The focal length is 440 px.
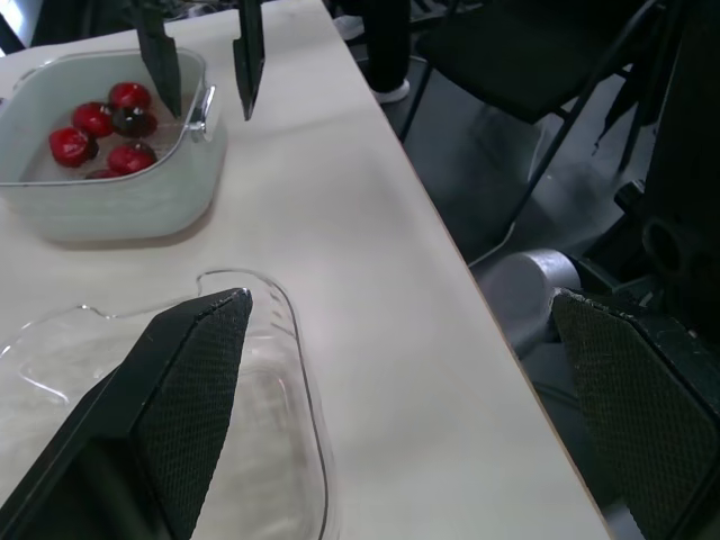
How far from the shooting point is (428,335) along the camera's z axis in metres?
0.283

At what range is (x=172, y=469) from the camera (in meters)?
0.063

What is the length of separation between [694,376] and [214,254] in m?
0.308

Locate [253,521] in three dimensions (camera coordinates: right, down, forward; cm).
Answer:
(-5.7, 13.1, 22.7)

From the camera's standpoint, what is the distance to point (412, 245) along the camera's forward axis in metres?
0.326

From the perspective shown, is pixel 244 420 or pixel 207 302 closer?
pixel 207 302

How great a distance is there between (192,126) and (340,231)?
125 mm

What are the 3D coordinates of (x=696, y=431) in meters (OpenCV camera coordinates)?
(0.046, 0.022, 0.060)

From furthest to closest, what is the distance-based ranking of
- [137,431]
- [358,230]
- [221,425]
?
[358,230]
[221,425]
[137,431]

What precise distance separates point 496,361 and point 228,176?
259 millimetres

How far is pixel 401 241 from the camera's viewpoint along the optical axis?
328mm

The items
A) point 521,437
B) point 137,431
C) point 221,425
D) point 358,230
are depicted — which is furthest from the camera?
point 358,230

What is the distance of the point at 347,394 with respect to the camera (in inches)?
10.31

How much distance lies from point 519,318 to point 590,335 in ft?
1.186

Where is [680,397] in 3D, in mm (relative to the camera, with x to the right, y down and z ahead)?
(45, 18, 63)

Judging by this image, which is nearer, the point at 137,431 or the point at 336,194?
the point at 137,431

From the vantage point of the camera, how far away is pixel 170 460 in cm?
6.3

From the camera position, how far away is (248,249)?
328 millimetres

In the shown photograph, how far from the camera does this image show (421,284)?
1.004 feet

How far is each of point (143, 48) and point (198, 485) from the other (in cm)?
28.6

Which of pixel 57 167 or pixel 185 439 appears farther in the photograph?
pixel 57 167

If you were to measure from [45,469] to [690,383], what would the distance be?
0.279ft

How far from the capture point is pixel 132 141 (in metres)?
0.325
